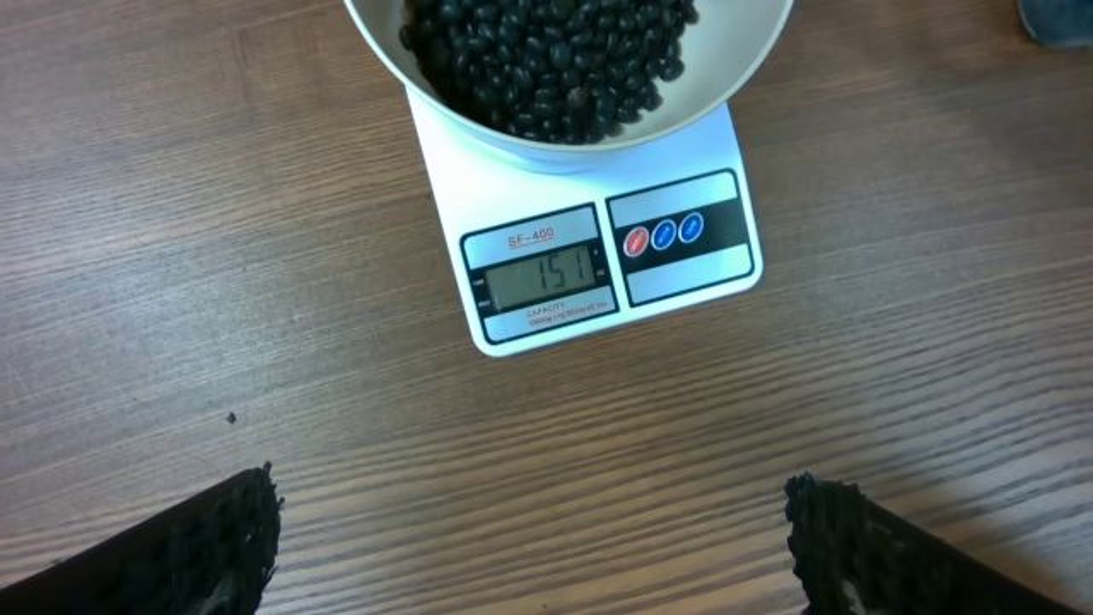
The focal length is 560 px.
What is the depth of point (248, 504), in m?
0.086
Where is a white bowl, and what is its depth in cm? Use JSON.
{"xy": [726, 41], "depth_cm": 22.1}
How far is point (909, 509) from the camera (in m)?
0.305
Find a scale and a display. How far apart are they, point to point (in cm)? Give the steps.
Scale: pixel (608, 245), depth ~ 27.3 cm
Display: pixel (530, 281), depth ~ 27.0 cm
Offset across the image ~ 4.2 cm
Depth offset = 27.3 - 27.0 = 0.3 cm
Total distance = sqrt(offset across the image**2 + depth offset**2) = sqrt(4.2**2 + 0.3**2) = 4.2 cm
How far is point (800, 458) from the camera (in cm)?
30.0
